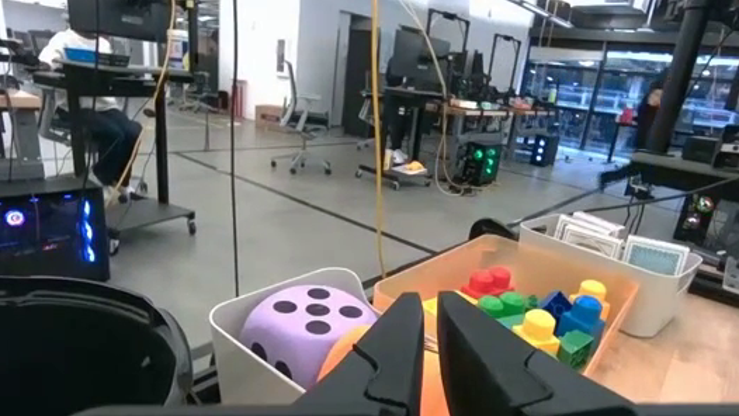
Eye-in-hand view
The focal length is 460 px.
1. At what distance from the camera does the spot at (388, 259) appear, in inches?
113.1 in.
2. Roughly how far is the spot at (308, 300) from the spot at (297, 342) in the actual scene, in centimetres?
5.0 cm.
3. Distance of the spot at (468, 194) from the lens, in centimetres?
464.4 cm.
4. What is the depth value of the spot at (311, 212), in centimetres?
357.9 cm.
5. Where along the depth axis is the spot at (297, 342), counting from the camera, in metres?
0.285 m.
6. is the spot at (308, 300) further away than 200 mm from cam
Yes.
